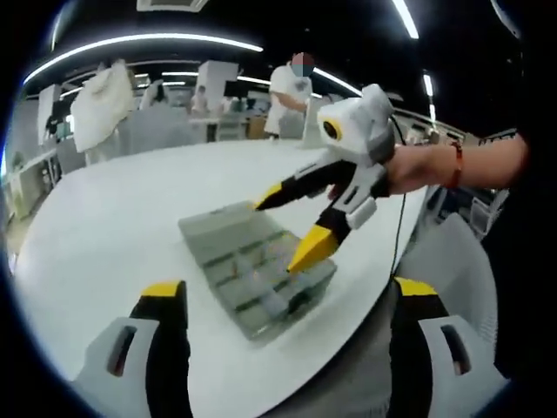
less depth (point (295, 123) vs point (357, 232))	Point (357, 232)
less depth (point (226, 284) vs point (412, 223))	Point (226, 284)
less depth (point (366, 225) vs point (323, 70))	Point (366, 225)
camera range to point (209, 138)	277 cm
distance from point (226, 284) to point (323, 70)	524 cm
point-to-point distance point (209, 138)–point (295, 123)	187 cm
